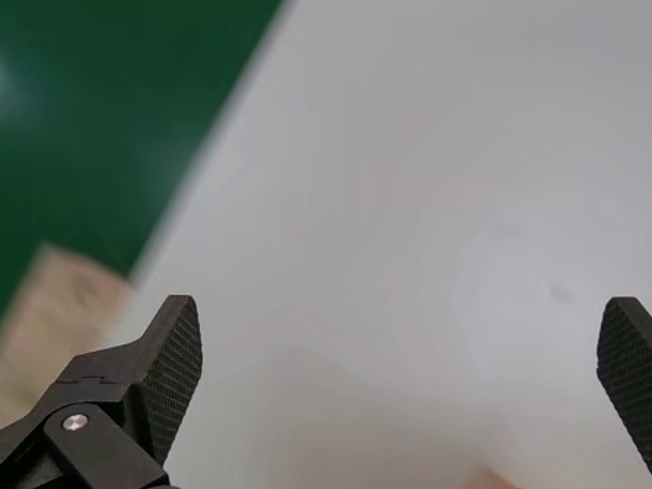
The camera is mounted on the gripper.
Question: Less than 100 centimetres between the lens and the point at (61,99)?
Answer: Yep.

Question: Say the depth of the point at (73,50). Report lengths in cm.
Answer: 49 centimetres.

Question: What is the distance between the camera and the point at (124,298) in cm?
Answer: 47 centimetres.

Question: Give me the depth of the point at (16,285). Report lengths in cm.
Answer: 48 centimetres.

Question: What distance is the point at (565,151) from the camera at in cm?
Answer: 44 centimetres.

